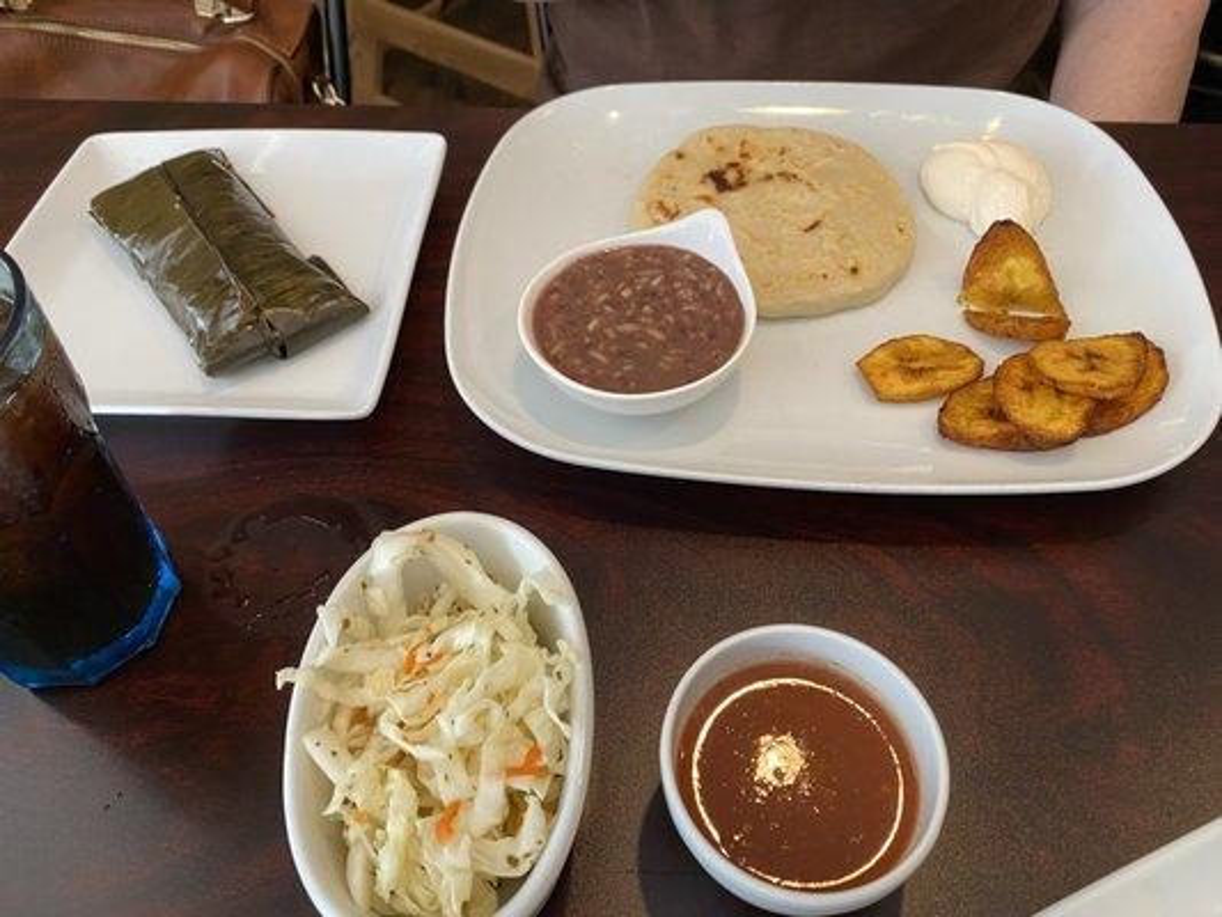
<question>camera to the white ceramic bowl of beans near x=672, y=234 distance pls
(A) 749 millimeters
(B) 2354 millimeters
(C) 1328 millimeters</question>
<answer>A</answer>
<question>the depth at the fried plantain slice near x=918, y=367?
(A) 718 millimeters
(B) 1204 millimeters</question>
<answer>A</answer>
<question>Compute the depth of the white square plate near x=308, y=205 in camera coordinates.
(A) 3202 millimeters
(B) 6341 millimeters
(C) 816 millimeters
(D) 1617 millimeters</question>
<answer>C</answer>
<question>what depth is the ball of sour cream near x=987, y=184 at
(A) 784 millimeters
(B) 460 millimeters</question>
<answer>A</answer>
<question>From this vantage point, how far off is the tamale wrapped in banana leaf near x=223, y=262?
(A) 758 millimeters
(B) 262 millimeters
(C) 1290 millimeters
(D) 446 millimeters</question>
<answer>A</answer>
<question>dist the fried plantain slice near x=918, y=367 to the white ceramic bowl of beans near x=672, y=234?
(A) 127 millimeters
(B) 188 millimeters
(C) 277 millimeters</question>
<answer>A</answer>
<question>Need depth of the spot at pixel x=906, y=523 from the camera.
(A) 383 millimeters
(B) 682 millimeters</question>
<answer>B</answer>
